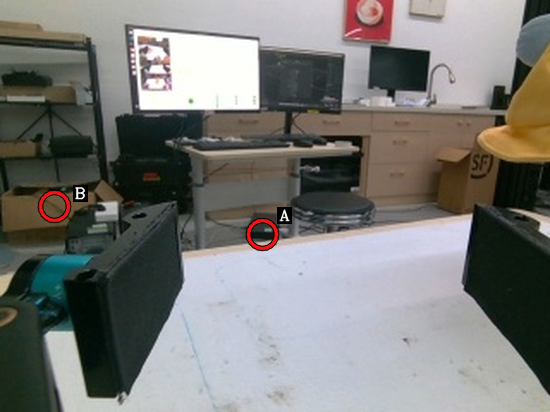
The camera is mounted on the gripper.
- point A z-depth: 2.43 meters.
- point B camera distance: 2.26 meters.
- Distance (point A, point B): 1.26 meters.
